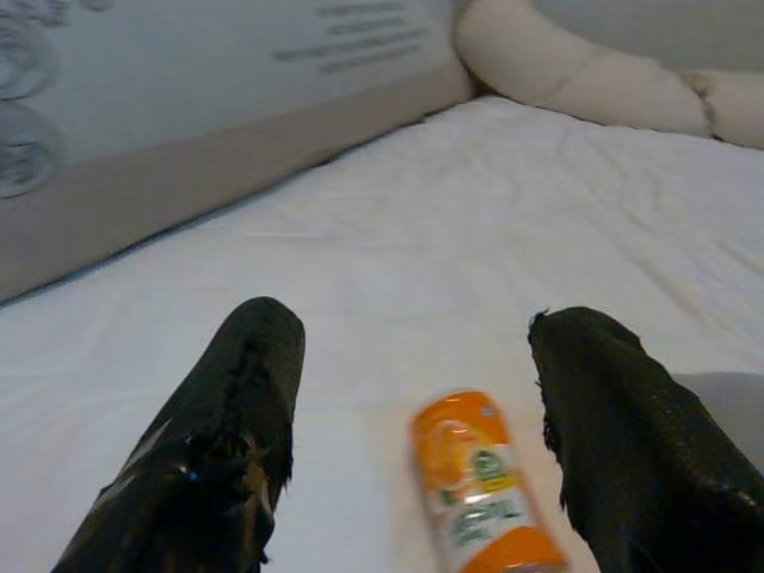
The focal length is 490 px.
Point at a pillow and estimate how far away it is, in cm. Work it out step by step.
Location: (534, 62)
Edge pixels: (459, 20), (697, 134)
Size in the image = sqrt((697 - 459)^2 + (134 - 20)^2) = 264 px
True size: about 48.5 cm
Distance from the camera = focal length * true size / size in the image = 490 * 48.5 / 264 = 90.0 cm
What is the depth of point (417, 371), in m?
0.363
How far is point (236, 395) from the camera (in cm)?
6.8
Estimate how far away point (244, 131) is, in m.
0.542
